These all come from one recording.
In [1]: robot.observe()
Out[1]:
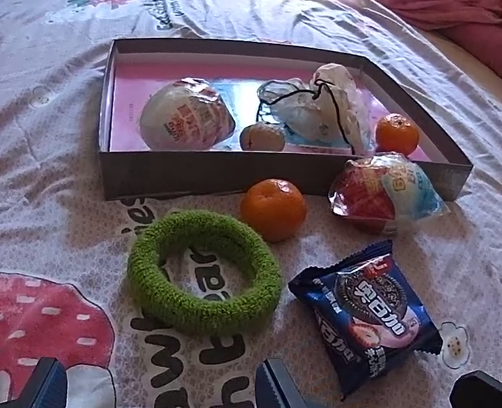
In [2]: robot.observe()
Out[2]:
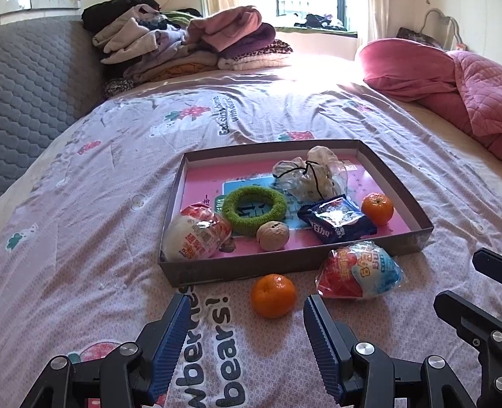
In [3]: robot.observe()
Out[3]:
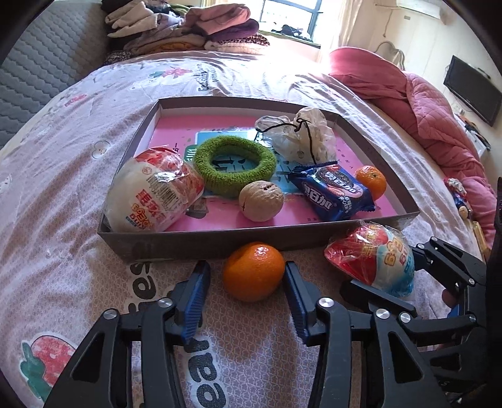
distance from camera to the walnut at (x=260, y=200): 134 millimeters
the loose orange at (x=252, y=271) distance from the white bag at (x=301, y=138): 150 millimeters
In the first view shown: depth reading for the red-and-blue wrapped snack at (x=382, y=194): 239 millimeters
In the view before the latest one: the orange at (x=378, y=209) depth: 262 millimeters
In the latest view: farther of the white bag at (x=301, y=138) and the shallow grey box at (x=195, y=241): the white bag
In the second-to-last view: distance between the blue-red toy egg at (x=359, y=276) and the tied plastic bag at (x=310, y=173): 155 millimeters
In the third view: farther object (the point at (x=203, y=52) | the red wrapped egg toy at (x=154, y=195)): the point at (x=203, y=52)
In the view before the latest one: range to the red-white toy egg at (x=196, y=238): 227 millimeters
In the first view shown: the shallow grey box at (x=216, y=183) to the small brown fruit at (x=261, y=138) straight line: 50 millimeters
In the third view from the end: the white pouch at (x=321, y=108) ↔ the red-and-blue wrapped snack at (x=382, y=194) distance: 109 millimeters
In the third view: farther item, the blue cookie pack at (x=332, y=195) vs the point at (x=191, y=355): the blue cookie pack at (x=332, y=195)
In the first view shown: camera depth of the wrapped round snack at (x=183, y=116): 258 millimeters
